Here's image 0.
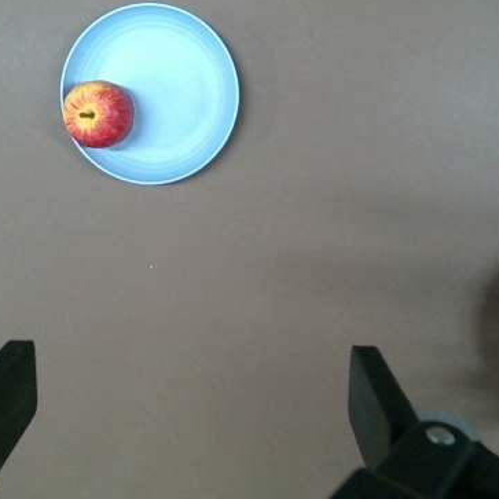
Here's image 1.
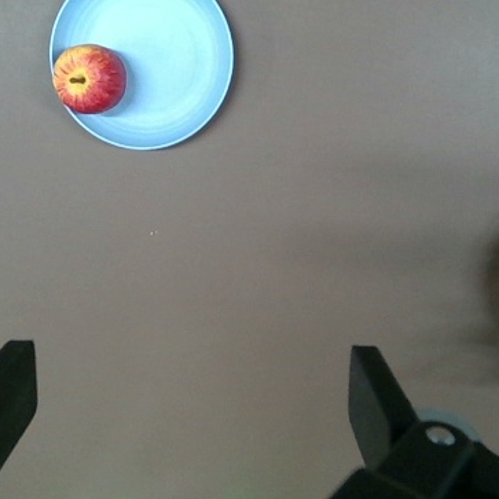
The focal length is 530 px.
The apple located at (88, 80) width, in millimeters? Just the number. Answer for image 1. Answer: 74
